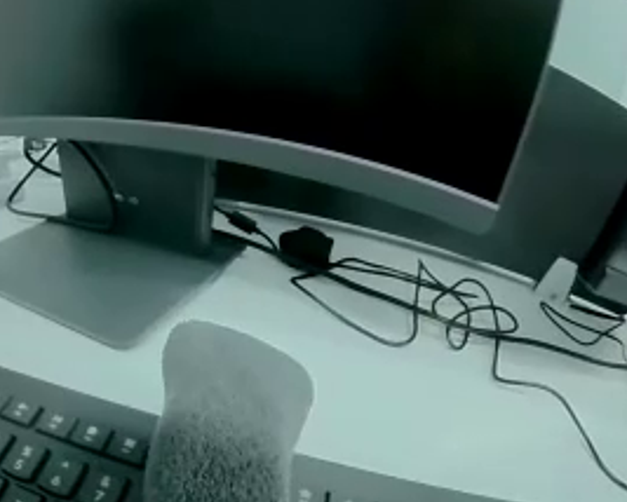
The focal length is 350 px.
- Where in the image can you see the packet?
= Not visible
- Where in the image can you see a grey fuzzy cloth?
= x=219, y=442
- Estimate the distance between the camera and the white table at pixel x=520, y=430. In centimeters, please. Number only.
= 22.1
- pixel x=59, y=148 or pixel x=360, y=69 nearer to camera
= pixel x=360, y=69
